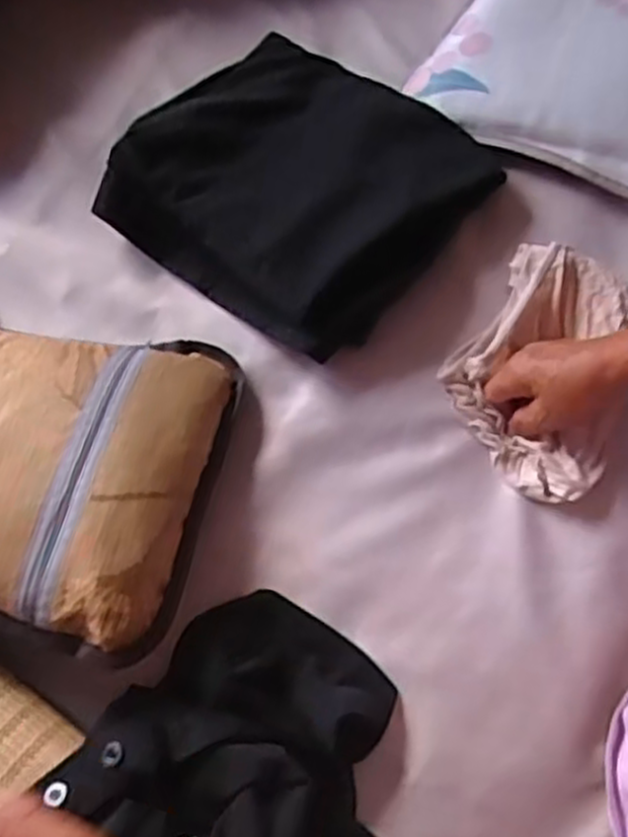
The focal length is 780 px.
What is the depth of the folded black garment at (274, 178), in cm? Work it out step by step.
Endpoints: (146, 112), (397, 300)
True size ≈ 27.1 cm
Size in pixels = sqrt((397 - 146)^2 + (300 - 112)^2) = 314 px
Depth = focal length * true size / size in pixels = 780 * 27.1 / 314 = 67.3 cm
